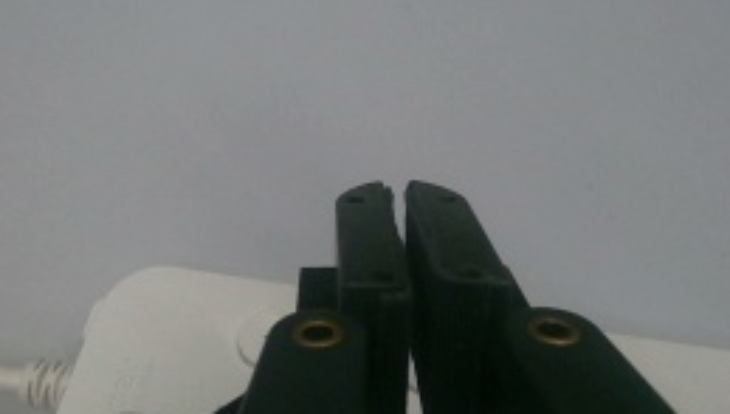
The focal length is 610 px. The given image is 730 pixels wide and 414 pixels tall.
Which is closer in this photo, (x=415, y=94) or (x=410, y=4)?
(x=415, y=94)

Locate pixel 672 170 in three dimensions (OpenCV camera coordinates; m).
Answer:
(0.113, -0.014, 0.233)

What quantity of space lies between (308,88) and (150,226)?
0.08 m

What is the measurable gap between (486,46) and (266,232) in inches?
4.95

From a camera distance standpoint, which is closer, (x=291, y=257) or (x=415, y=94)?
(x=291, y=257)

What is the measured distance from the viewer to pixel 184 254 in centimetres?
19.8

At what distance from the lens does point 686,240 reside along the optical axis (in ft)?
0.71

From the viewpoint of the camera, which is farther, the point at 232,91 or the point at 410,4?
the point at 410,4

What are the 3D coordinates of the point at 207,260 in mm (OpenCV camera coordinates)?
(-52, 18, 198)

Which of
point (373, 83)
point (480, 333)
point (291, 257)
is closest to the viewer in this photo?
point (480, 333)

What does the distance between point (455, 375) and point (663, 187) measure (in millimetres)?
182

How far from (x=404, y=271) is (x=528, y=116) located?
178 millimetres

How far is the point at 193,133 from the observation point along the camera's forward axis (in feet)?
0.74

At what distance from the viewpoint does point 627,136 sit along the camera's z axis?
23.9cm

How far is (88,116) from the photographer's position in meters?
0.23

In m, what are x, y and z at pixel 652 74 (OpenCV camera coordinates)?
(0.118, -0.055, 0.258)

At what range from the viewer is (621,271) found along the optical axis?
0.21 meters

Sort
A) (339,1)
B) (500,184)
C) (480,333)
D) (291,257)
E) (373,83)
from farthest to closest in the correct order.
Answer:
1. (339,1)
2. (373,83)
3. (500,184)
4. (291,257)
5. (480,333)

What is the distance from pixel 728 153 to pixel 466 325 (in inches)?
8.17

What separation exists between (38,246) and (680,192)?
0.23 metres

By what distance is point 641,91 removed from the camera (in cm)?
25.2

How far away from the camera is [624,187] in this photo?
22.7 centimetres

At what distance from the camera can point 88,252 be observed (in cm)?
19.6
